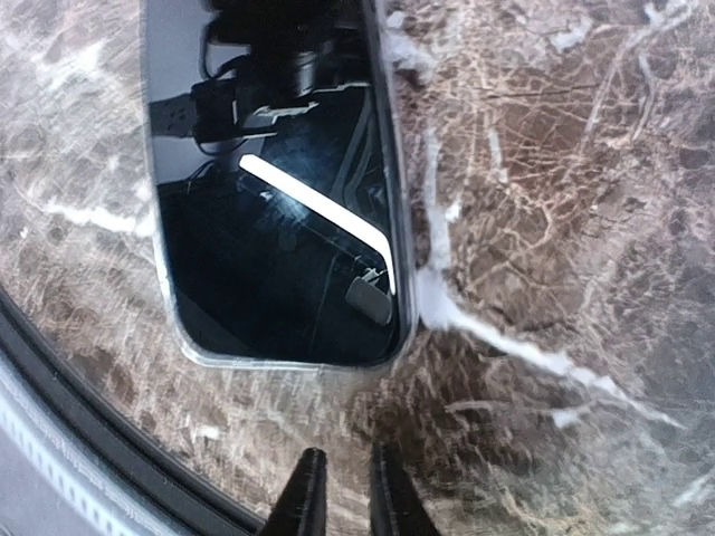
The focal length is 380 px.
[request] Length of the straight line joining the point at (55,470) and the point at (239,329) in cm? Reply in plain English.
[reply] The estimated distance from the point at (239,329) to the point at (55,470) is 19.1 centimetres.
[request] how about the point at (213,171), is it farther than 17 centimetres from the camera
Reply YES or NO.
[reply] NO
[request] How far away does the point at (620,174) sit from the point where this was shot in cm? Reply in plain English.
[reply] The distance from the camera to the point at (620,174) is 8.2 centimetres.
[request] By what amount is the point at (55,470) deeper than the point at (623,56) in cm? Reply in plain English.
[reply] The point at (55,470) is farther from the camera than the point at (623,56) by 9.3 centimetres.
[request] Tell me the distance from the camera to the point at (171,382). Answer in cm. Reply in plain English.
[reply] In camera coordinates, the point at (171,382) has a depth of 12.8 centimetres.
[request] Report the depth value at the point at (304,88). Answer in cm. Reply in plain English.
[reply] From where the picture was taken, the point at (304,88) is about 9.5 centimetres away.
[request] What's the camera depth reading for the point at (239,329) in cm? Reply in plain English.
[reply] From the lens, the point at (239,329) is about 11.4 centimetres away.
